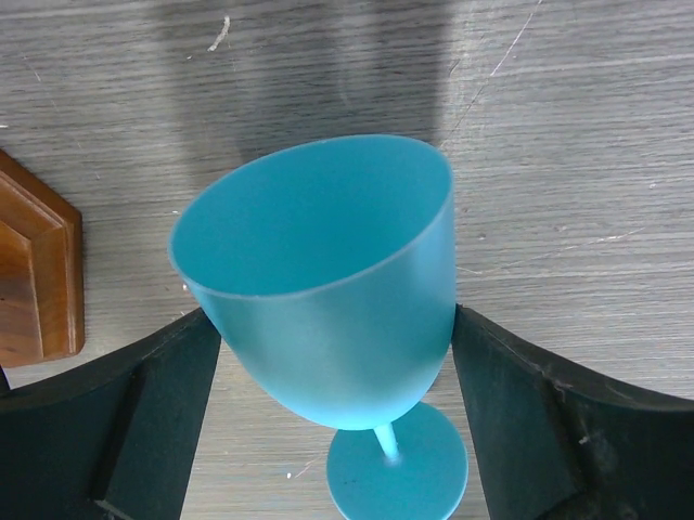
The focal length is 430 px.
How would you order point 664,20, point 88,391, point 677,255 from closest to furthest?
1. point 88,391
2. point 664,20
3. point 677,255

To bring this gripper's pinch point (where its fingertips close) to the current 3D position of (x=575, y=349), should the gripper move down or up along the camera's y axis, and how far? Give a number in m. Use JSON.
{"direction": "down", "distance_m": 0.027}

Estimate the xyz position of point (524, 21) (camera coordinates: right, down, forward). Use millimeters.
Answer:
(55, -74, 127)

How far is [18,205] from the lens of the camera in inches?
6.23

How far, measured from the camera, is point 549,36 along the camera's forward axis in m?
0.130

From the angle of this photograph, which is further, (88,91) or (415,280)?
(88,91)

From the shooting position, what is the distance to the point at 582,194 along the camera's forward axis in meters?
0.165

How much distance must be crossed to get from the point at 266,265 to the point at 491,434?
82mm

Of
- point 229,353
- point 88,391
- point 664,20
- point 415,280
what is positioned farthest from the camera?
point 229,353

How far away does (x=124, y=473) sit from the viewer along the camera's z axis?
0.275 feet

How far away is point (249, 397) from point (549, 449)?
20.4 cm

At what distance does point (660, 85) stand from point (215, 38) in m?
0.144

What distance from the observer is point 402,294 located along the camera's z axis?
99 millimetres

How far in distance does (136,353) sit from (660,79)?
6.94 inches

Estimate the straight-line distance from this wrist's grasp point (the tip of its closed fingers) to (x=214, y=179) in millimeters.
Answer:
70

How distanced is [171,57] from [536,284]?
6.79 inches

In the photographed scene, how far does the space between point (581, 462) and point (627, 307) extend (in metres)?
0.166

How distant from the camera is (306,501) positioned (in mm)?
351

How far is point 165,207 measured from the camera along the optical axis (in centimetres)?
17.0

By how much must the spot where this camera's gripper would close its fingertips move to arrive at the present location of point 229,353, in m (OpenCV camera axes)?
(-0.058, 0.030, 0.079)

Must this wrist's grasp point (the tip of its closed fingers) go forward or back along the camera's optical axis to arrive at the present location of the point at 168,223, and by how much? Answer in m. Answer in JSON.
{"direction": "forward", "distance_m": 0.026}

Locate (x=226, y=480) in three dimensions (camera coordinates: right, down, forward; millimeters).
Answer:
(-89, 167, 327)

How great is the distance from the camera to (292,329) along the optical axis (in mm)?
96

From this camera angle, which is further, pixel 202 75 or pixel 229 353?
pixel 229 353

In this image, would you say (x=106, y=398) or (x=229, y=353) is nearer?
(x=106, y=398)

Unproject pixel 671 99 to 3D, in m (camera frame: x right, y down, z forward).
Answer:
(0.111, -0.056, 0.141)

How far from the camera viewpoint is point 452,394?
0.251 meters
